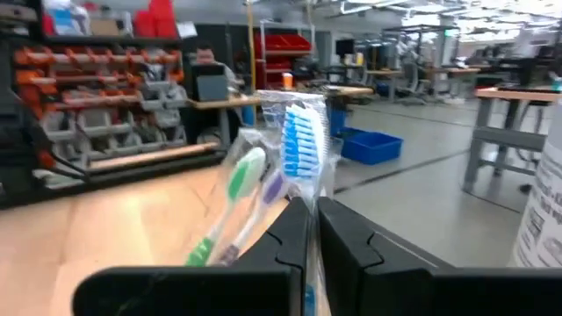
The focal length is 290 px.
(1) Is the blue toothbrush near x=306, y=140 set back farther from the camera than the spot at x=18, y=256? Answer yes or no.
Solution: no
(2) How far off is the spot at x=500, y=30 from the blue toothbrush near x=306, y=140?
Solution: approx. 6.1 m
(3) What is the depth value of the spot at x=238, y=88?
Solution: approx. 2.4 m
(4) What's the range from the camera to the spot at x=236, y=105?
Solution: approx. 2.2 m
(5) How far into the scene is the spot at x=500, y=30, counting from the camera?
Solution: approx. 4.6 m
